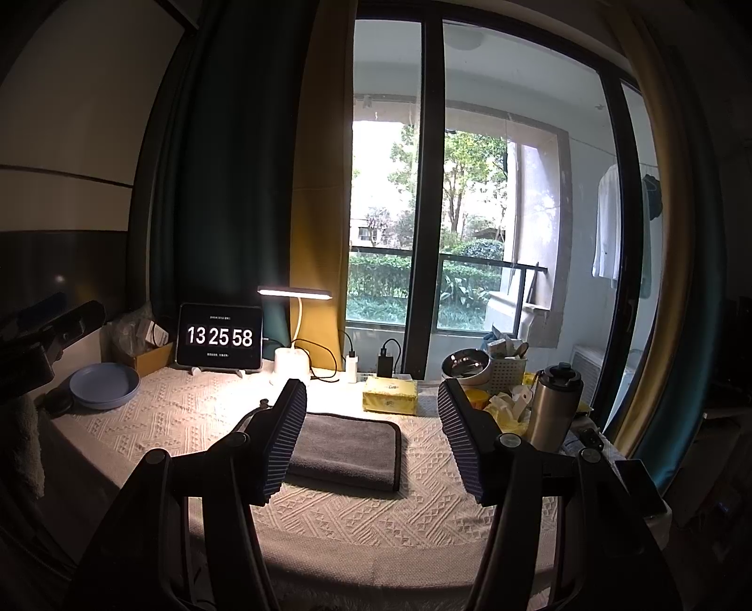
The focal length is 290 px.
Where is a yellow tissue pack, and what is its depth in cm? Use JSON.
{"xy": [390, 395], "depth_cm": 60.1}
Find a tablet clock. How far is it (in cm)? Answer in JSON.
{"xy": [220, 336], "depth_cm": 71.4}
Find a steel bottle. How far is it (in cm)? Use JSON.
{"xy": [555, 409], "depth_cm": 38.6}
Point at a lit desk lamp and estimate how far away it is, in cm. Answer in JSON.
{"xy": [294, 294], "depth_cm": 58.4}
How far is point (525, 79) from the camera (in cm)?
163.4
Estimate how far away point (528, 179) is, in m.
2.076
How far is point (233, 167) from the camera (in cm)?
67.1
